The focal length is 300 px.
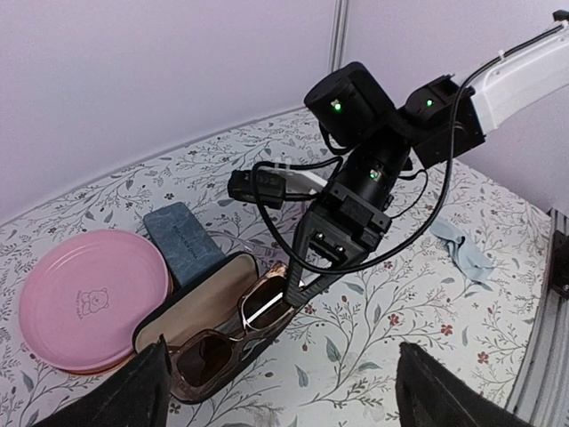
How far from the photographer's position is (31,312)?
260mm

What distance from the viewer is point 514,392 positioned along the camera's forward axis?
24.3cm

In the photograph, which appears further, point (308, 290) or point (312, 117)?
point (312, 117)

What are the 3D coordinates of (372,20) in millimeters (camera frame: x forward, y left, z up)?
(714, -253, 528)

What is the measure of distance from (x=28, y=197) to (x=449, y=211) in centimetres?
79.1

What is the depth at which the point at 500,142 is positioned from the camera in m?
0.601

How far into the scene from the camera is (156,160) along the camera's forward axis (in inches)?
22.38

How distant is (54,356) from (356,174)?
364 millimetres

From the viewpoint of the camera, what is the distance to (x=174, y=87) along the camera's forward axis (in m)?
0.564

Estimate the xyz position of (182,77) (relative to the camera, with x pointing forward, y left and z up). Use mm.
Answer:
(564, 204, 270)

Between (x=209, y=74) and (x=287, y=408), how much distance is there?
62.2 cm

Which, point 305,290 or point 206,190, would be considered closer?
point 305,290

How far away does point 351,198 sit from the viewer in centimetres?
24.4

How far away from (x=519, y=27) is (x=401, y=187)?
1.570ft

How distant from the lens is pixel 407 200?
20.34 inches

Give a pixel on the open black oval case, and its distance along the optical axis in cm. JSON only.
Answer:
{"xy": [178, 307], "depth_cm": 26.1}

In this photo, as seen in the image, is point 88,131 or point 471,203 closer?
point 88,131

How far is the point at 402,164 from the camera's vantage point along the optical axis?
0.965ft
